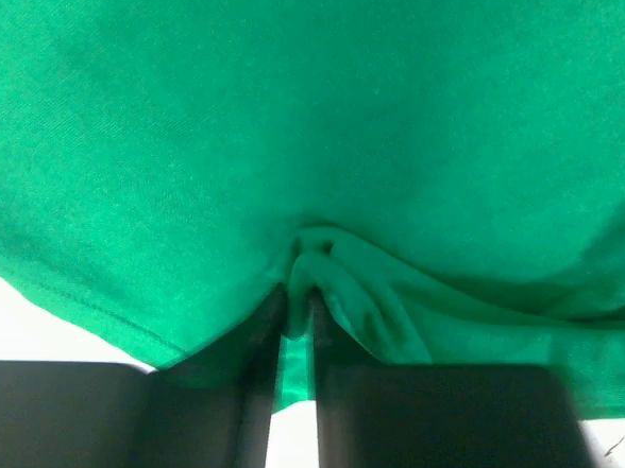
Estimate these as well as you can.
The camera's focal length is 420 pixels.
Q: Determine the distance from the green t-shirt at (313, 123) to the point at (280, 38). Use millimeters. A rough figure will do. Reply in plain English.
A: The distance of the green t-shirt at (313, 123) from the point at (280, 38) is about 24 millimeters.
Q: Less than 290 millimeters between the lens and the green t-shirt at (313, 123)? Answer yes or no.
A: Yes.
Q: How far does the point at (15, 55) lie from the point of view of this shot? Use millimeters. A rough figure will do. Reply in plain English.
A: The depth of the point at (15, 55) is 111 millimeters.
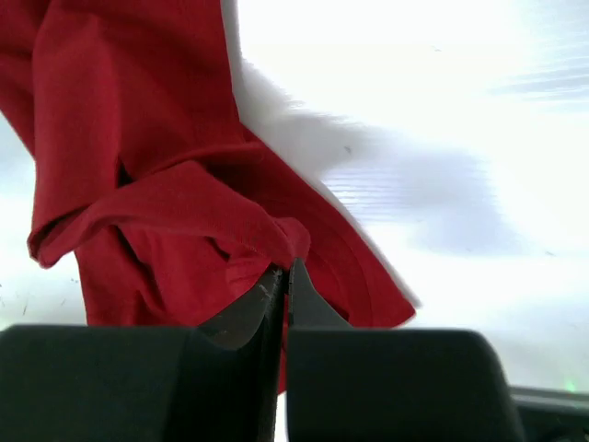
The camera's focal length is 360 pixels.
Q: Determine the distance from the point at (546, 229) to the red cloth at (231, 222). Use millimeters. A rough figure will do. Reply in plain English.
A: The distance of the point at (546, 229) from the red cloth at (231, 222) is about 186 millimeters.
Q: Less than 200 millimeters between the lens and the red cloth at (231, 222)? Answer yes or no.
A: Yes.
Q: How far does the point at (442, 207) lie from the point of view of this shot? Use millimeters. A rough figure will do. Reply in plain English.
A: The depth of the point at (442, 207) is 227 millimeters.
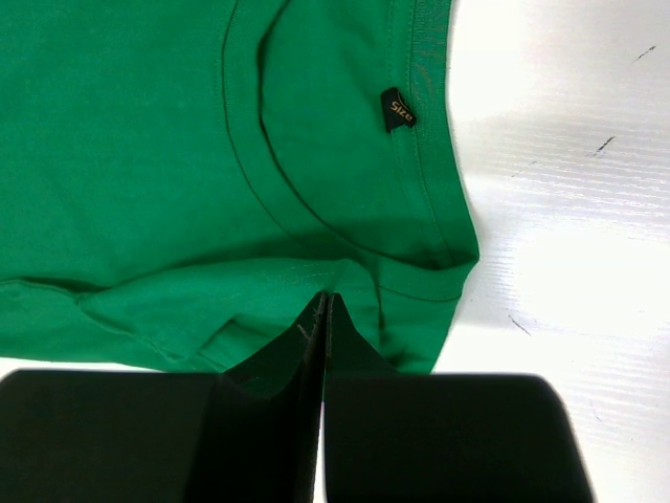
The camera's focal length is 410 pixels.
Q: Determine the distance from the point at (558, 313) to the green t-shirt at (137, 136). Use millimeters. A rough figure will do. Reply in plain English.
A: The distance of the point at (558, 313) from the green t-shirt at (137, 136) is about 240 millimeters.
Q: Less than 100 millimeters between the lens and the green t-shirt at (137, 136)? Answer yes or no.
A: No.
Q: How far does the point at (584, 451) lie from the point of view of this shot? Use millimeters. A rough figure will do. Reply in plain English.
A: The depth of the point at (584, 451) is 247 millimeters.
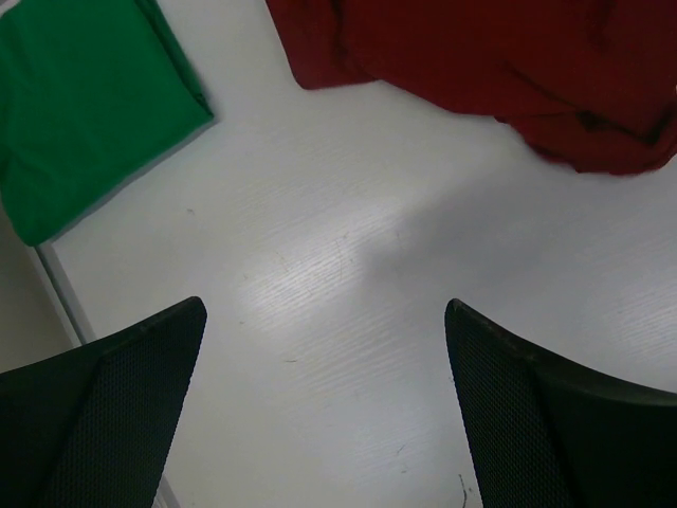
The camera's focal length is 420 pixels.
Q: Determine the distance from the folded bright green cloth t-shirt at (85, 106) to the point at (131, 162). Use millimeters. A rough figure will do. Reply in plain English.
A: The distance of the folded bright green cloth t-shirt at (85, 106) from the point at (131, 162) is about 67 millimeters.
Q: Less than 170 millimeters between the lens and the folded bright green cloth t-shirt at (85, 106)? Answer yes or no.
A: No.
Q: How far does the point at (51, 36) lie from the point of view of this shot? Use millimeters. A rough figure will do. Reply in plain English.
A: The depth of the point at (51, 36) is 375 millimeters.
